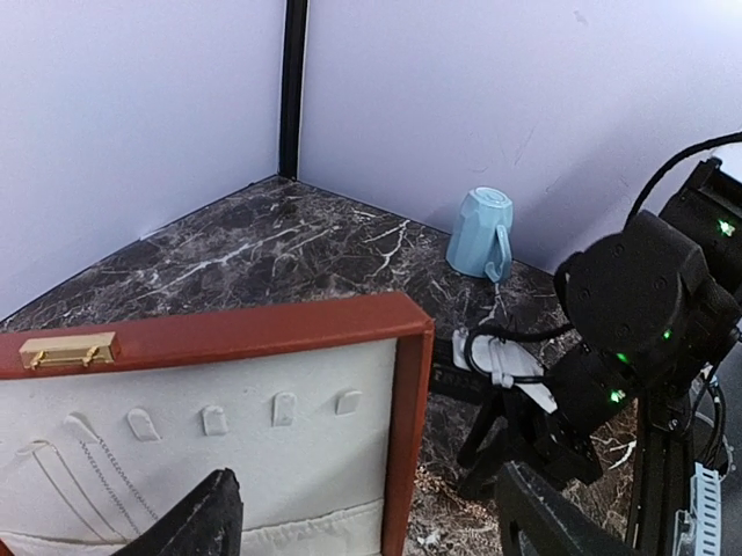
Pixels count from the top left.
Please say distance from gripper finger tip until the cream-lined reddish-brown box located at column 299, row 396.
Answer: Around 5.5 centimeters to the cream-lined reddish-brown box.
